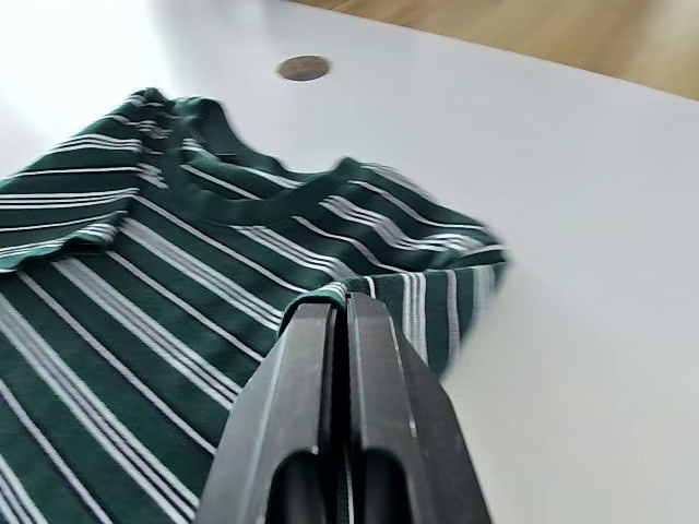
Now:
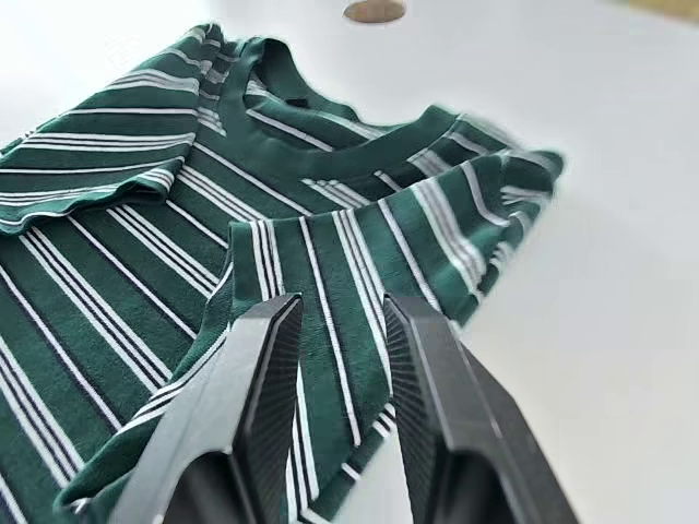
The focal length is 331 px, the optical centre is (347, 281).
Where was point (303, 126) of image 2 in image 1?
[231, 178]
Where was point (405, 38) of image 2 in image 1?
[329, 94]
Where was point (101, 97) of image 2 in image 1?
[47, 160]
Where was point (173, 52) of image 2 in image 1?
[112, 117]
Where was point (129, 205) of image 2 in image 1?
[73, 257]
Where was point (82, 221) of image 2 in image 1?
[30, 274]
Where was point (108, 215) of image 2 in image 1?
[53, 268]
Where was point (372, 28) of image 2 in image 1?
[301, 85]
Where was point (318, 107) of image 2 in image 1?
[246, 160]
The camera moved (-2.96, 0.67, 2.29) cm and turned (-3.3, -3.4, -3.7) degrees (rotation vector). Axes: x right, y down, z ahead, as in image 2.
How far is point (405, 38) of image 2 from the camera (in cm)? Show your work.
Same point in image 1: (329, 94)
Lens distortion: small
With the camera's turn undone = (329, 94) rotated by (3.3, 3.4, 3.7) degrees = (362, 68)
Shift in x = 362 - 405 = -43 px
Pixels from centre = 362 - 347 = 15 px
Depth = (focal length × move right - pixels from centre × move ahead) / shift = (331 × (-2.96) - 15 × 2.29) / (-43) = (-979.76 - 34.35) / (-43) = -1014.11 / (-43) = 23.6 cm
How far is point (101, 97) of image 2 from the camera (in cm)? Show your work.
Same point in image 1: (47, 160)
Lens distortion: small
With the camera's turn undone = (47, 160) rotated by (3.3, 3.4, 3.7) degrees = (83, 126)
Shift in y = 126 - 97 = 29 px
Pixels from centre = 126 - 281 = -155 px
Depth = (focal length × move down - pixels from centre × move ahead) / shift = (331 × 0.67 - (-155) × 2.29) / 29 = (221.77 - (-354.95)) / 29 = 576.72 / 29 = 19.9 cm
